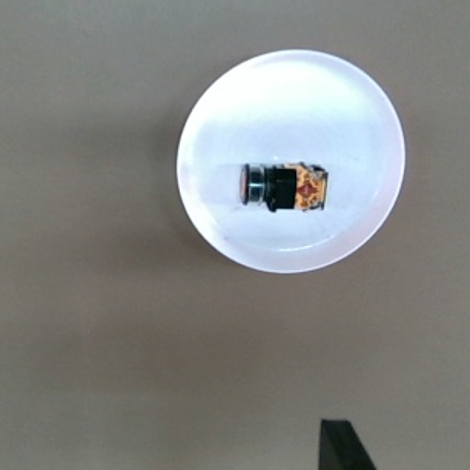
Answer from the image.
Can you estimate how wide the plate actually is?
18.5 cm
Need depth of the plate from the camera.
48.7 cm
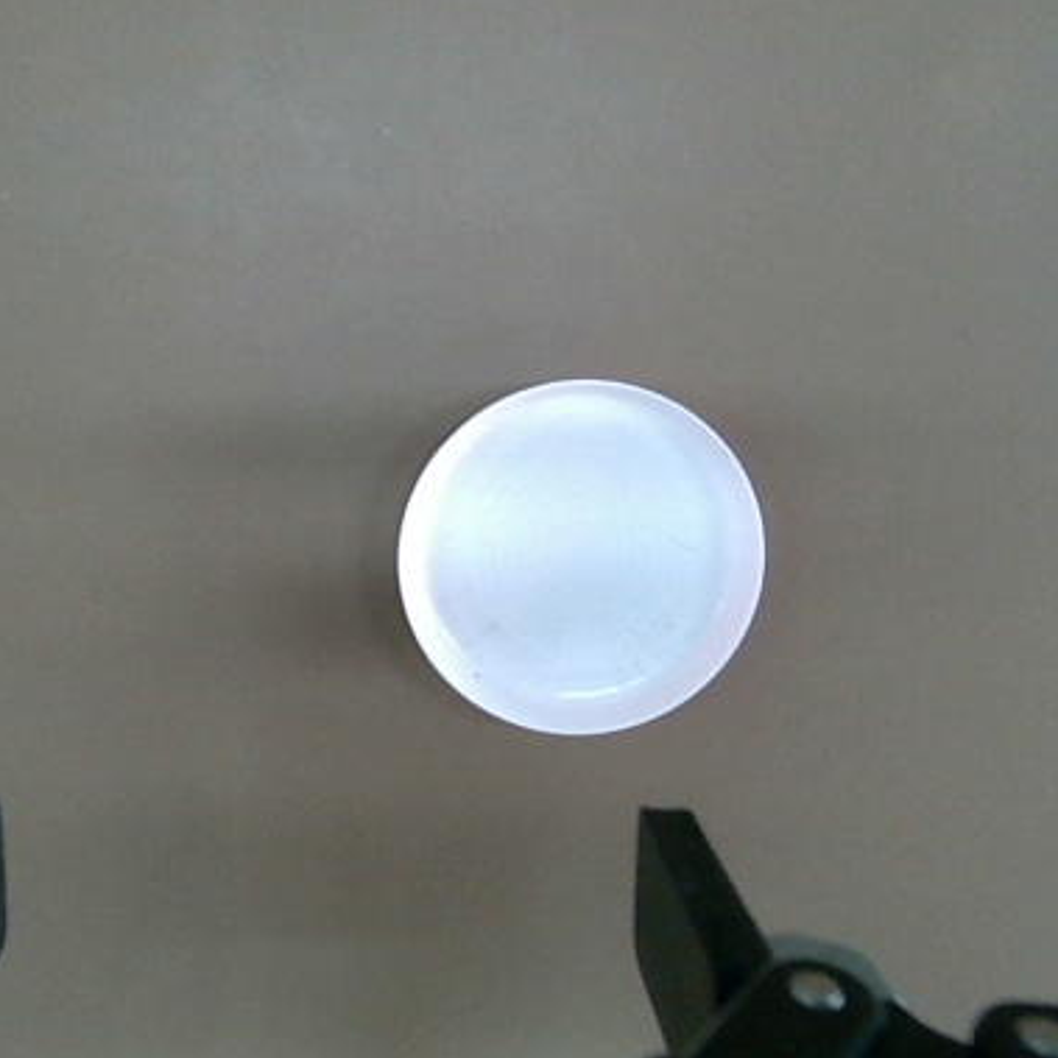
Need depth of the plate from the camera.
56.3 cm
